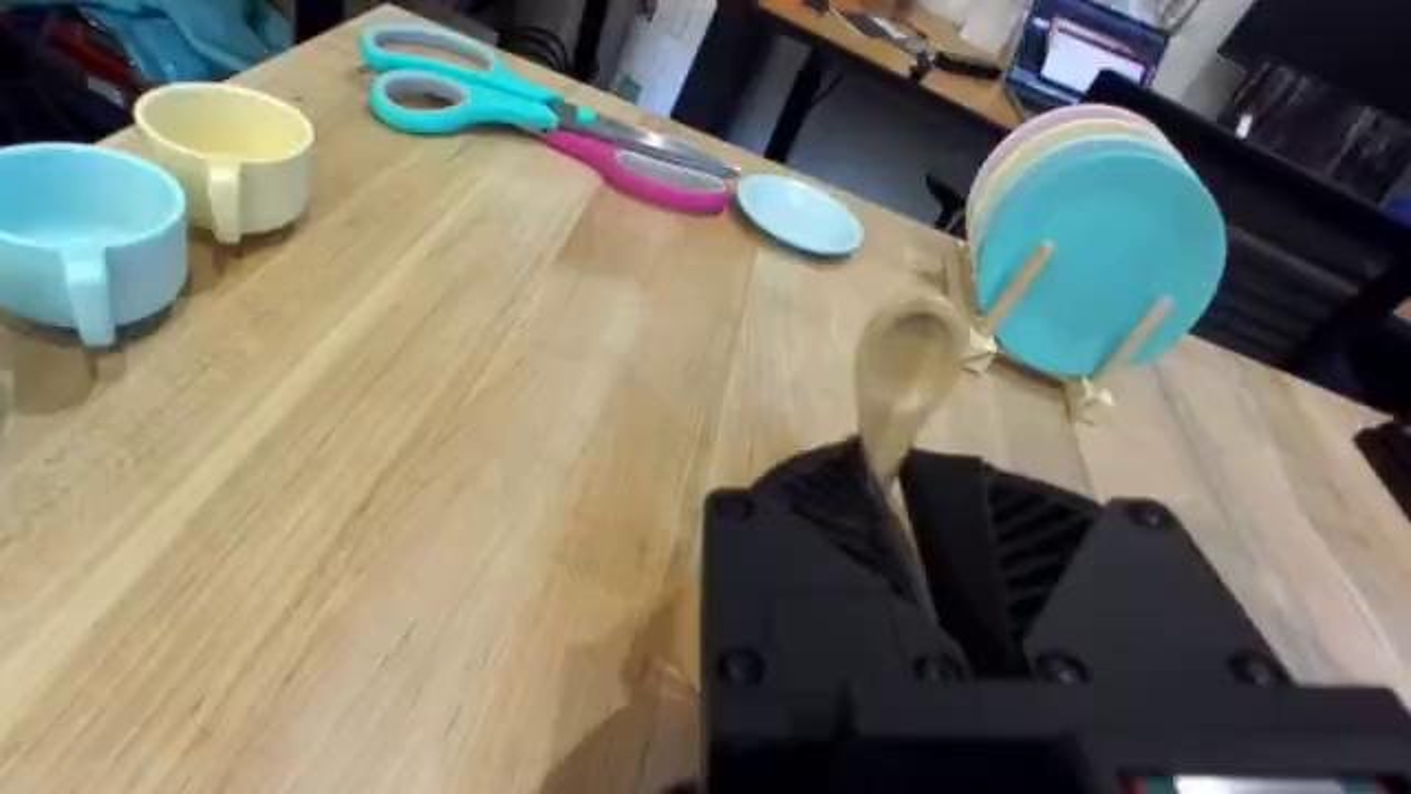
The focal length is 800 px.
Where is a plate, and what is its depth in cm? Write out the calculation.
Position in the image: (805, 219)
Opposite edges: (740, 185), (858, 244)
Apparent size = √((858 − 740)² + (244 − 185)²) = 132 px
Actual size ≈ 7.6 cm
Distance = focal length × actual size / apparent size = 800 × 7.6 / 132 = 46.1 cm
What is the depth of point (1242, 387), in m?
0.523
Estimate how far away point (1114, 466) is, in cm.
39.7
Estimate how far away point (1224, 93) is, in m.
1.785
